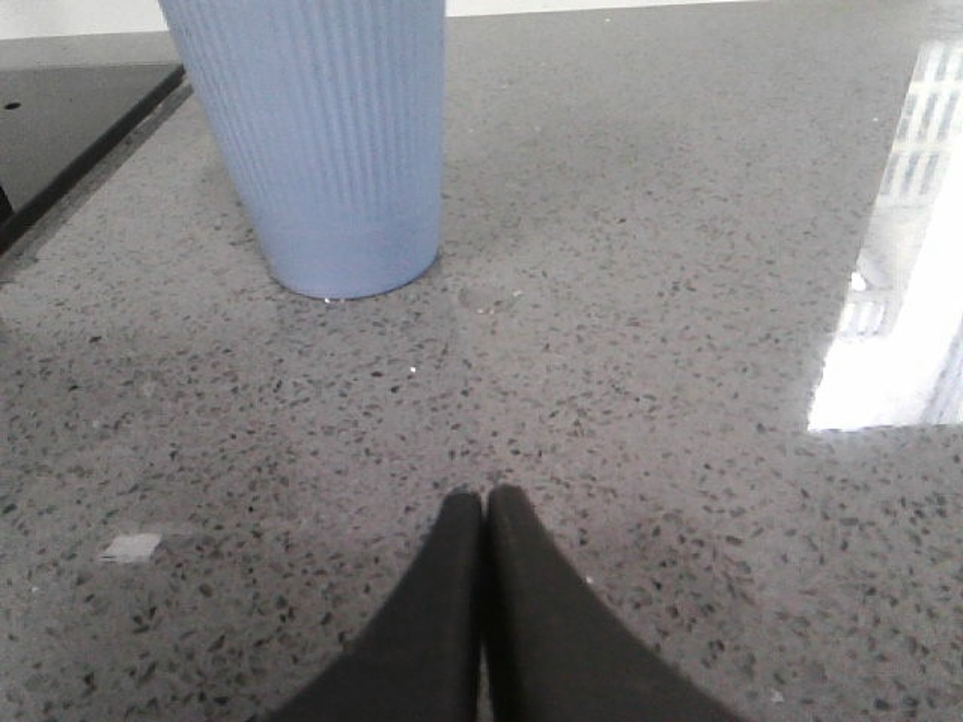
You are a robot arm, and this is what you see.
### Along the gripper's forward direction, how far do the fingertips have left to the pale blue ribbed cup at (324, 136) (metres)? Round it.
0.10 m.

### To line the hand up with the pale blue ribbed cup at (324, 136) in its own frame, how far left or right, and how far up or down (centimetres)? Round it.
4 cm left and 5 cm up.

